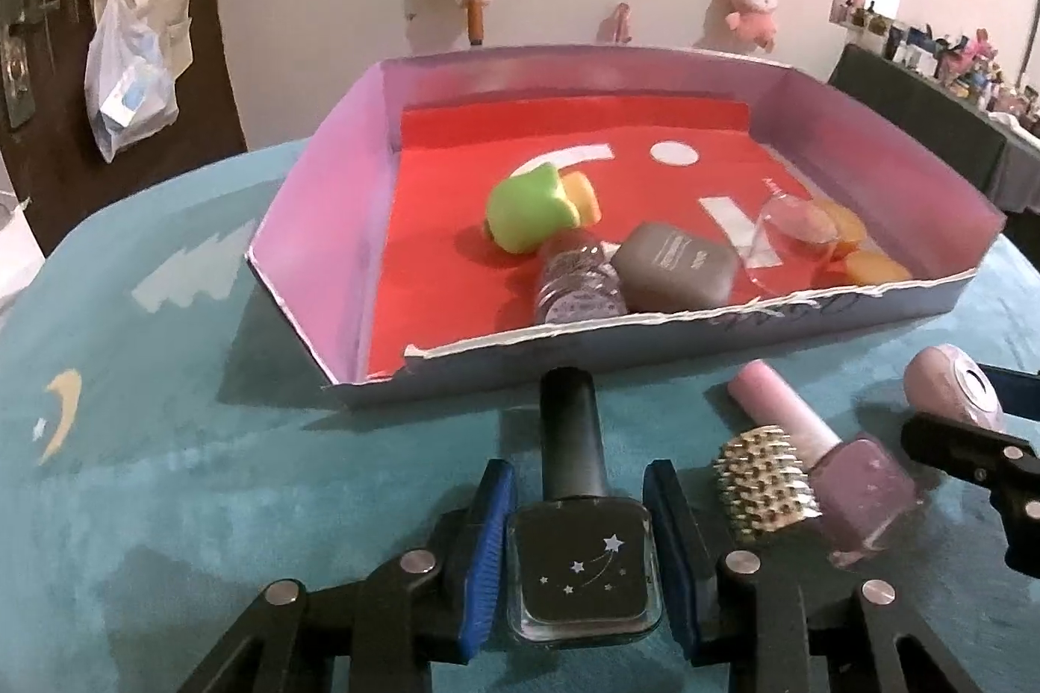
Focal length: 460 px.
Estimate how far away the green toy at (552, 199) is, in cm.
19.7
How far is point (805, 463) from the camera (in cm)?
12.5
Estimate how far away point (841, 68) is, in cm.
110.0
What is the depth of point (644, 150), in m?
0.29
